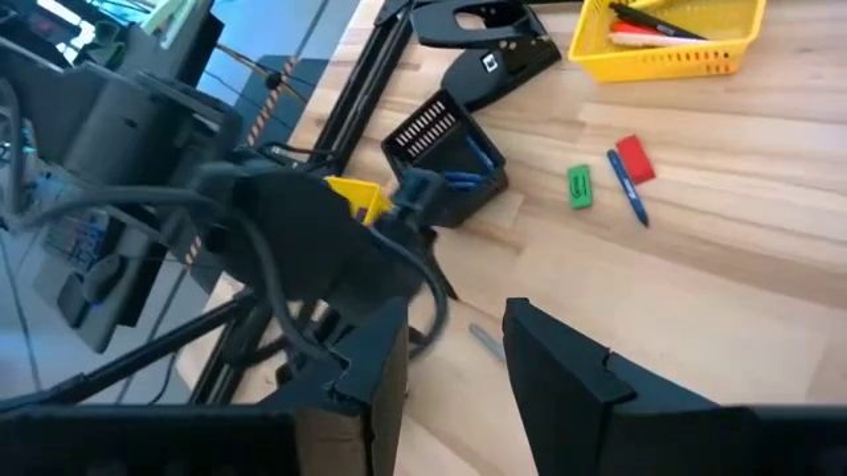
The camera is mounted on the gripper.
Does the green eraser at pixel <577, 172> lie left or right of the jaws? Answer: Looks like right.
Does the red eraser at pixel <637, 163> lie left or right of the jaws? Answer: Looks like right.
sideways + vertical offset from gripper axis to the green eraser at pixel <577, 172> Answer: Shift 0.152 metres right and 0.034 metres down.
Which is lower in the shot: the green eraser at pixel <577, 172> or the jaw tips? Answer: The jaw tips are lower in the shot.
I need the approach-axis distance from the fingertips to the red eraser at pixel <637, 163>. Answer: Around 0.314 metres forward.
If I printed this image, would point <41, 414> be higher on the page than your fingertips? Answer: No.
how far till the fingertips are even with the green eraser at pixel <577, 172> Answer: Around 0.344 metres forward.
